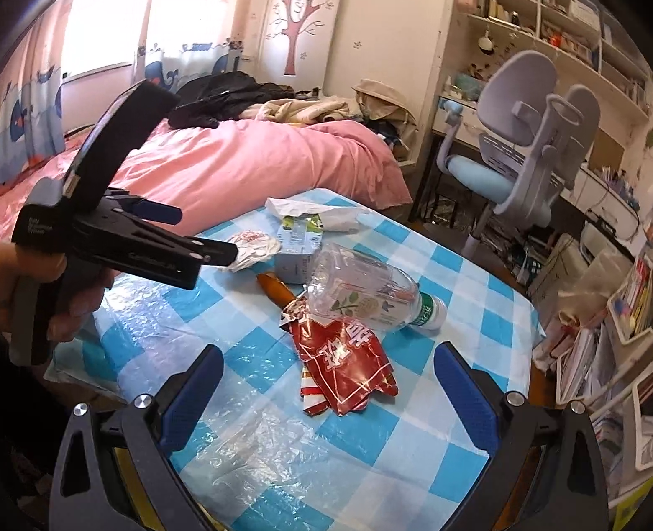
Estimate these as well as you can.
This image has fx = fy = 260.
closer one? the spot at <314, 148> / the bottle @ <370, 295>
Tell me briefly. The bottle @ <370, 295> is closer to the camera.
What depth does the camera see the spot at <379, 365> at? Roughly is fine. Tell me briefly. Around 9 inches.
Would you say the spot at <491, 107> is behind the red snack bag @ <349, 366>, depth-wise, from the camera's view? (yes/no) Yes
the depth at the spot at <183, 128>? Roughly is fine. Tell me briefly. I'd say 32 inches.
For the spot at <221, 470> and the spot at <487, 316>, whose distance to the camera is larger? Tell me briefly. Probably the spot at <487, 316>.
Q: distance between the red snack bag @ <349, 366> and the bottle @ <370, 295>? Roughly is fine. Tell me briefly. Roughly 3 inches in a straight line.
